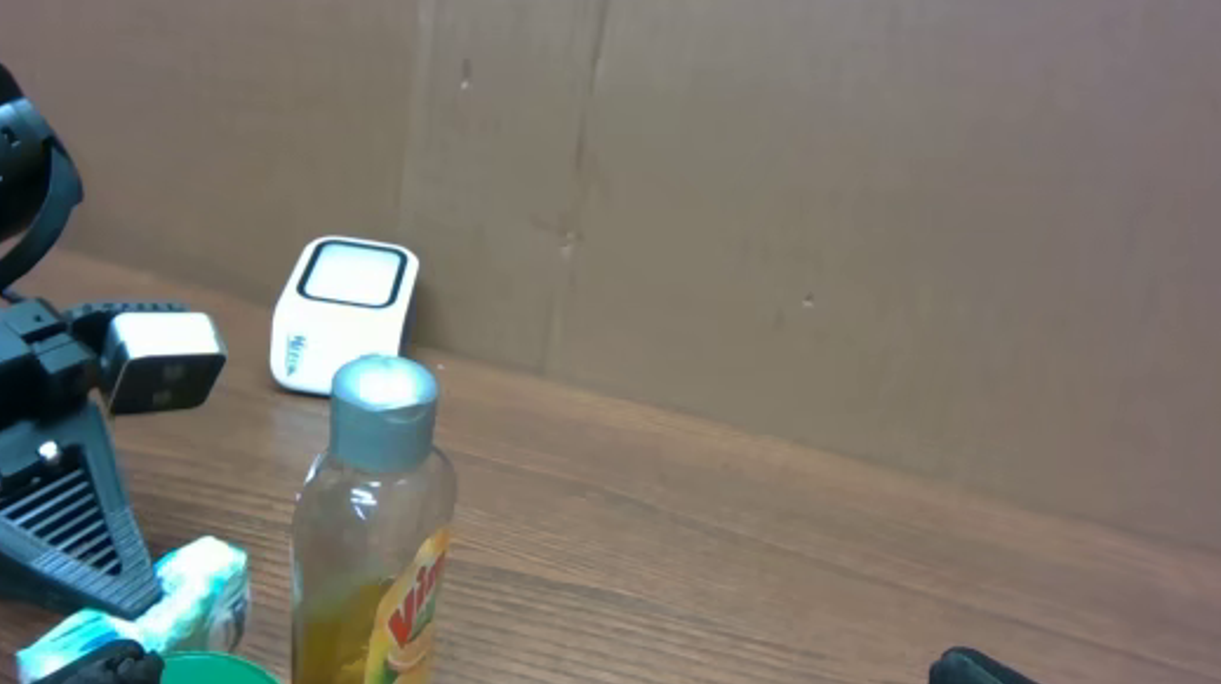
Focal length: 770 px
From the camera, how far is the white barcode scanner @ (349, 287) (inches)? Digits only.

22.2

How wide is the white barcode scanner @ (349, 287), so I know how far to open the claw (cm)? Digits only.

9.0

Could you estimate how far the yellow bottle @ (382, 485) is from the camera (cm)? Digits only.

22.3

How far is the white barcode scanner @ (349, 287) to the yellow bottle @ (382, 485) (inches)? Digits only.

14.6

